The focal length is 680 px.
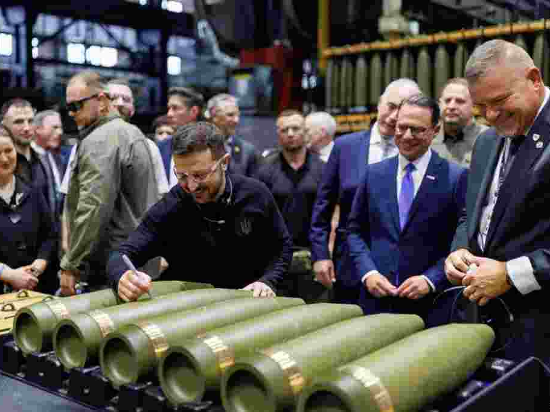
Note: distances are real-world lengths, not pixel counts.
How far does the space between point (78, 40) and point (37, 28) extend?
812mm

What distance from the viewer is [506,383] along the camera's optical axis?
134cm

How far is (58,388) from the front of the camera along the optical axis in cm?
149

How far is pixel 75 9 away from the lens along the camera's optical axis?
42.1 feet

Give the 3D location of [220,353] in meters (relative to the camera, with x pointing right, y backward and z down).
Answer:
(-0.10, -1.30, 0.28)

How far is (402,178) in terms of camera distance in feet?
8.82

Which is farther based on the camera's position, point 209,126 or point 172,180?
point 172,180

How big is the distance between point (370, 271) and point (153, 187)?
4.11 feet

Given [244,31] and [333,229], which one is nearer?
[333,229]

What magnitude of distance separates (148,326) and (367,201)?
5.02 ft

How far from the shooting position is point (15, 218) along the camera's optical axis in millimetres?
3360

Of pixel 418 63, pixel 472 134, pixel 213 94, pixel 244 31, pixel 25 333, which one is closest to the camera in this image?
pixel 25 333

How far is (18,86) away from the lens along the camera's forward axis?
11.1 metres

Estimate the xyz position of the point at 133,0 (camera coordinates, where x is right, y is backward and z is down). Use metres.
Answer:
(-2.83, -13.54, -4.13)

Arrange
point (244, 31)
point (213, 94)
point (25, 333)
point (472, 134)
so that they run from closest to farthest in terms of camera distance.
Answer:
point (25, 333) < point (472, 134) < point (244, 31) < point (213, 94)

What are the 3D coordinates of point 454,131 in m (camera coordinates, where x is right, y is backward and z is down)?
(0.99, -3.74, -0.41)

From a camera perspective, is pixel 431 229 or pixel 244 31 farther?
pixel 244 31

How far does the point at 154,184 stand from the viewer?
335 cm

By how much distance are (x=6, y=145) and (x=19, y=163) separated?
2.78 feet

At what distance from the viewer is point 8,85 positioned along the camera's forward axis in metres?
10.7

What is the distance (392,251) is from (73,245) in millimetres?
1496

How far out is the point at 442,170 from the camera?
268cm

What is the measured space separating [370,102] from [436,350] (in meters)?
7.17
